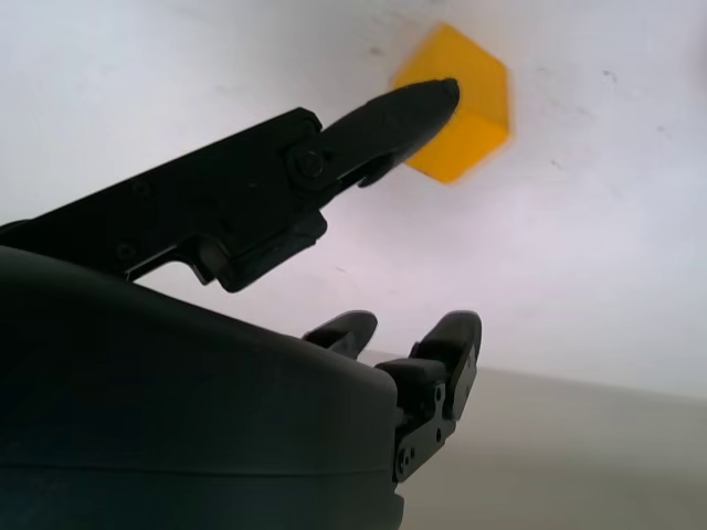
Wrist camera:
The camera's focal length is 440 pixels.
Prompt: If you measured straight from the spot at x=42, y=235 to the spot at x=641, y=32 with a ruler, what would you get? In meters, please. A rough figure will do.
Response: 0.25 meters

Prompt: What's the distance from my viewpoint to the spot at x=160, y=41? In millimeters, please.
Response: 247 millimeters

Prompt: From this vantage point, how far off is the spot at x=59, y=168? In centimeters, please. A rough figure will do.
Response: 38 centimeters

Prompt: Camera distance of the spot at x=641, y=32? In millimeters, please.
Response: 200 millimeters

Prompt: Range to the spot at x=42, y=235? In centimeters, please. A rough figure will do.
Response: 6 centimeters

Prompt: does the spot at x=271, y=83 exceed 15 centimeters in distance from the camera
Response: Yes

